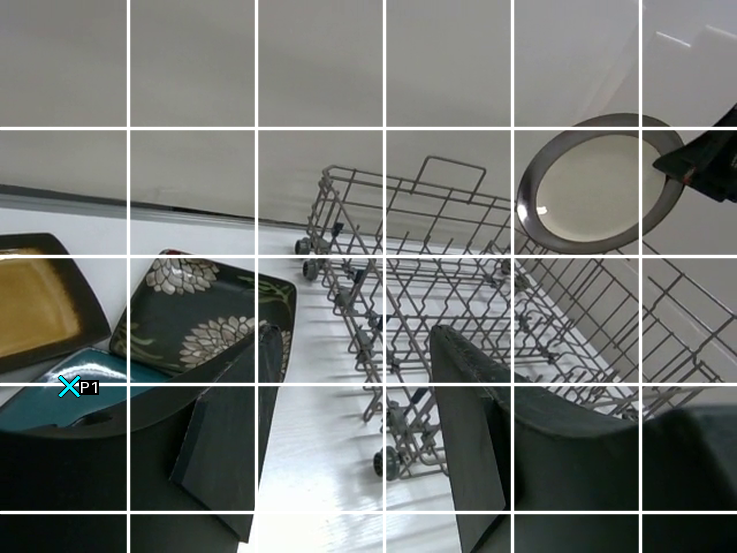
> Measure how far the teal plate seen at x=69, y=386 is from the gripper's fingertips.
around 0.39 m
